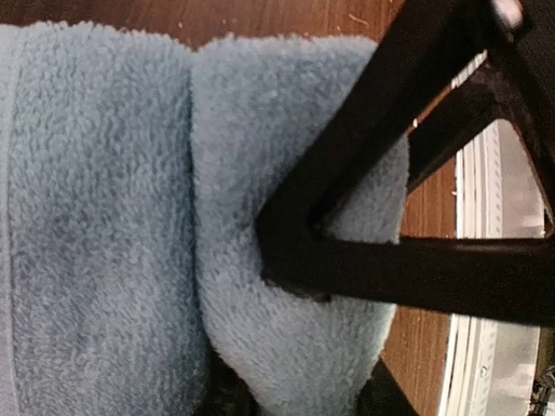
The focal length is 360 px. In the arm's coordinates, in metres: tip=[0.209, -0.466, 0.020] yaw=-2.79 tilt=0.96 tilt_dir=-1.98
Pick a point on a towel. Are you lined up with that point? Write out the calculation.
Towel: pixel (117, 159)
Spot straight below the gripper: (265, 343)
Gap right in the picture ≈ -0.054 m
Gap up in the picture ≈ 0.047 m
Picture right, in the arm's axes = (cos(yaw), sin(yaw)) = (cos(-2.79), sin(-2.79)) = (-0.939, -0.344)
Picture up, in the arm's axes = (-sin(yaw), cos(yaw)) = (0.344, -0.939)
Move = gap right · picture right + gap up · picture up = -0.054 · (-0.939, -0.344) + 0.047 · (0.344, -0.939) = (0.067, -0.026) m
Target = tip + move = (0.209, -0.466) + (0.067, -0.026) = (0.276, -0.492) m
Length of the move = √(0.067² + (-0.026)²) = 0.072 m
Lined up (within 0.02 m)? 0.072 ≥ 0.02, so no
